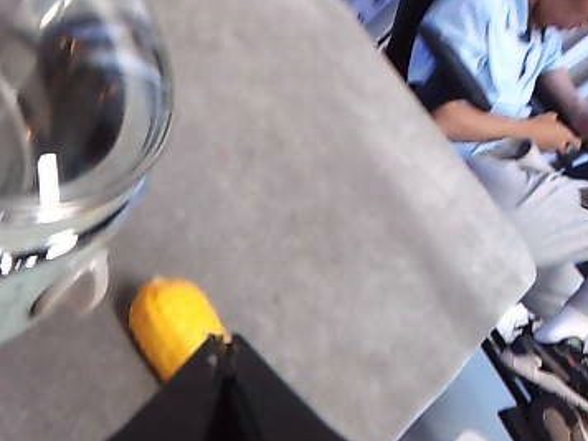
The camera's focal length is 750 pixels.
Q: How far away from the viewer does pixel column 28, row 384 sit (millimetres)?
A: approximately 362 millimetres
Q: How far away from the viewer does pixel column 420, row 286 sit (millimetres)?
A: approximately 710 millimetres
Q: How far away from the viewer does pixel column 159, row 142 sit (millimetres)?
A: approximately 311 millimetres
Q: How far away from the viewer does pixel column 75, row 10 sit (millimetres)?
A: approximately 356 millimetres
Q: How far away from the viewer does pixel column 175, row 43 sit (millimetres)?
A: approximately 645 millimetres
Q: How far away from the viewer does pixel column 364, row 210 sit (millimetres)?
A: approximately 718 millimetres
